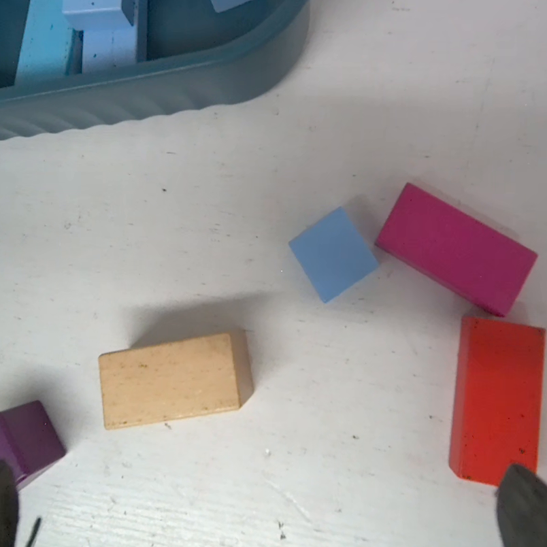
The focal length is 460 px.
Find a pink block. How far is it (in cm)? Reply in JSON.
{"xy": [448, 244], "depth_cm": 19.6}
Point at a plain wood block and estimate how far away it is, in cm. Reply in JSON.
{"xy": [175, 380], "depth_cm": 19.1}
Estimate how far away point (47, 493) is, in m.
0.22
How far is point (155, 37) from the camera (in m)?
0.24
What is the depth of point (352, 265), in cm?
20.2
